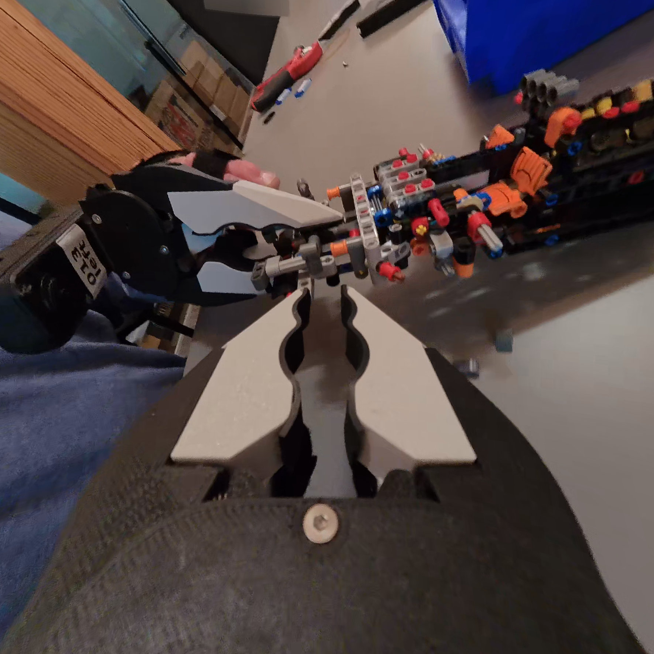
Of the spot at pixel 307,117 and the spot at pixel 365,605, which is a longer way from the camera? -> spot at pixel 307,117
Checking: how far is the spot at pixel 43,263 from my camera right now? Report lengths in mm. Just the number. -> 145
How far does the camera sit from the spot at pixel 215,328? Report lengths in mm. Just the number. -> 363
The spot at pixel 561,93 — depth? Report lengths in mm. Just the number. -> 125
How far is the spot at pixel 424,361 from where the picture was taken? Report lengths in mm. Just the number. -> 90
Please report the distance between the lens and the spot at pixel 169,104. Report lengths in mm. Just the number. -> 2595
